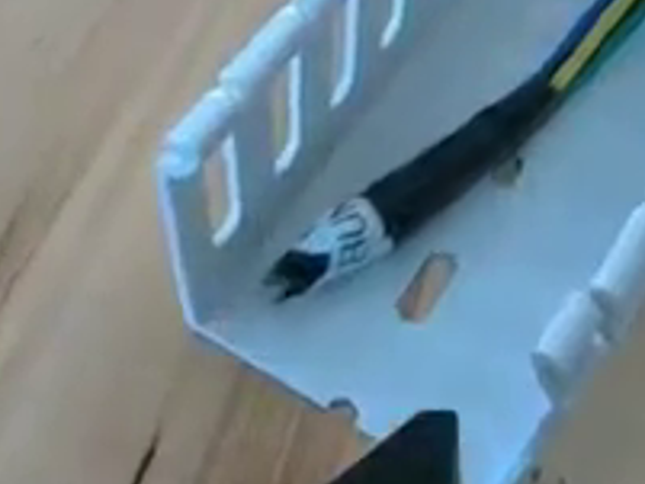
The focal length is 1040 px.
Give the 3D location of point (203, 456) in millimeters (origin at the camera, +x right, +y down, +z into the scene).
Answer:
(-17, 32, 160)

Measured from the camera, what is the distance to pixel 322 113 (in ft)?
0.550

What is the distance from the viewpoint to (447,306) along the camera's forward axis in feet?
0.537

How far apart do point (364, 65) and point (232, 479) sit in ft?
0.227

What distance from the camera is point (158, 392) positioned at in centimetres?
16.5

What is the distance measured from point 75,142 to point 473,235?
6.9 cm

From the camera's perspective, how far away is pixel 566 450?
16.0 centimetres

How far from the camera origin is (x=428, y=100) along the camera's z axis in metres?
0.181

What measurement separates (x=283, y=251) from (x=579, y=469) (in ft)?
0.189

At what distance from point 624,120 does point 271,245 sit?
0.067 meters

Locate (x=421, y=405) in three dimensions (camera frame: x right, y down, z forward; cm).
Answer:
(1.5, 2.5, 15.7)

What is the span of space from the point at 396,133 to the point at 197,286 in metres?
0.045

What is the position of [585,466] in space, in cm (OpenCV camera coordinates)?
(4.2, 3.5, 15.9)

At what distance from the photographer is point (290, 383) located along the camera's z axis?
161mm

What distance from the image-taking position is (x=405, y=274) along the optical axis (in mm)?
166

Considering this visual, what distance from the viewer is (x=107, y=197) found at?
0.180 metres

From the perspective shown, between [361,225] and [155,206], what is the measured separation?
37 millimetres

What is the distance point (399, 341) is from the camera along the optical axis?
161mm
